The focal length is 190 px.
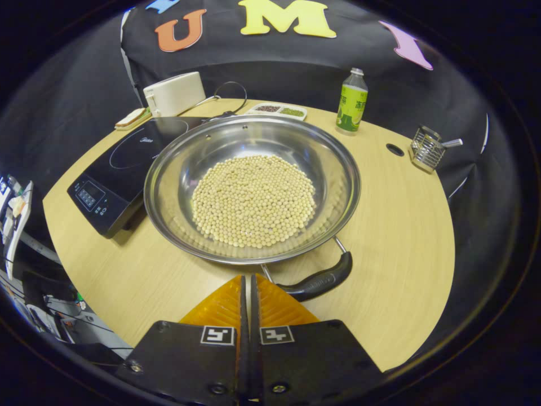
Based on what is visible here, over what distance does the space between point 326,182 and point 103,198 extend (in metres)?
0.343

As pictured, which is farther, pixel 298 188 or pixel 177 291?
pixel 298 188

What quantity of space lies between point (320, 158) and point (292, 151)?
51mm

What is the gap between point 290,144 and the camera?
285 millimetres

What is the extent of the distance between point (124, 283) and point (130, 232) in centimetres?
9.4

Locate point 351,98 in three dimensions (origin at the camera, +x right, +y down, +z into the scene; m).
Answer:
(0.197, -0.270, 0.318)

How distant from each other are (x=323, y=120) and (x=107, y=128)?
100.7 cm

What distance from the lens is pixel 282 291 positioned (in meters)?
0.116

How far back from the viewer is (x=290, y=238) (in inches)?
8.42

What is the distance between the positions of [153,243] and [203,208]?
9.5 centimetres

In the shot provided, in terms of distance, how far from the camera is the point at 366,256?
208 millimetres

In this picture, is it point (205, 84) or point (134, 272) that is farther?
point (205, 84)

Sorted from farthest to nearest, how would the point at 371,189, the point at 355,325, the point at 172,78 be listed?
the point at 172,78
the point at 371,189
the point at 355,325

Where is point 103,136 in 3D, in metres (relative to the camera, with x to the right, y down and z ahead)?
(-0.835, -0.407, 0.557)

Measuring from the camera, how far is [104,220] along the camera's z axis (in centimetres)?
16.8

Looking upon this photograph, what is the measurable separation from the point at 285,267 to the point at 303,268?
22 millimetres

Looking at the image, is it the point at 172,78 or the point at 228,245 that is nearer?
the point at 228,245

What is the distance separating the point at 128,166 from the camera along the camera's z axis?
243 millimetres

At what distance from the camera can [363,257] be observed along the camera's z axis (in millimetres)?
207

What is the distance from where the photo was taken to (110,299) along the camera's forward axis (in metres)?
0.141

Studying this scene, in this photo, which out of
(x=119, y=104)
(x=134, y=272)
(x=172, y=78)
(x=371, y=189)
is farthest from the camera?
(x=119, y=104)

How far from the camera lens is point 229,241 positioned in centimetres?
21.0

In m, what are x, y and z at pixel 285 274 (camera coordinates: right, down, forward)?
(0.021, 0.095, 0.197)
